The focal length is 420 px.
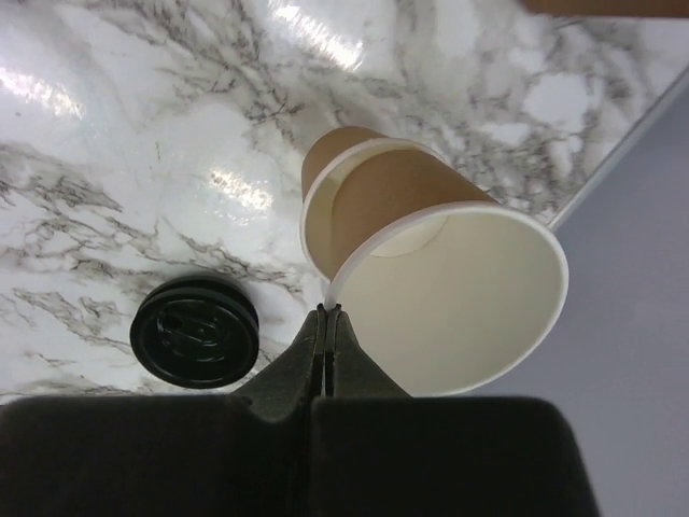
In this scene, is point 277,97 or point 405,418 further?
point 277,97

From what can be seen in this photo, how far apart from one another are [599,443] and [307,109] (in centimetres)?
31.1

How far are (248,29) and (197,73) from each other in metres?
0.039

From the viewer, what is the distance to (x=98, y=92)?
0.242m

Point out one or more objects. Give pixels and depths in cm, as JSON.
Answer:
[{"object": "lidless cup", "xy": [452, 292], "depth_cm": 19.8}]

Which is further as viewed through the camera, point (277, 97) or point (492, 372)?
point (277, 97)

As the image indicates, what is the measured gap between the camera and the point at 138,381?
1.175 ft

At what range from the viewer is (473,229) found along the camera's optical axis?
19.4 cm

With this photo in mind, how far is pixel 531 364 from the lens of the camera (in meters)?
0.368

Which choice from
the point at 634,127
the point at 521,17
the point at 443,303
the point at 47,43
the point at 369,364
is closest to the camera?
the point at 369,364

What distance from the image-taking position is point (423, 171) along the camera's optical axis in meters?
0.165

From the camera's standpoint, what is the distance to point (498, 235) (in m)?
0.175

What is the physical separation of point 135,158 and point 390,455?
0.929 ft

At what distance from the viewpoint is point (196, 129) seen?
0.264 metres

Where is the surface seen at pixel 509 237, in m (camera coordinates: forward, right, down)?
(0.167, 0.064, -0.009)

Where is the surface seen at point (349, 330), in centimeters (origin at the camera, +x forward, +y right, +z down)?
(11.8, 0.1, 1.9)

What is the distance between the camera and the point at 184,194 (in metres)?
0.284

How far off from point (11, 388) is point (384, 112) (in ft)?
1.180
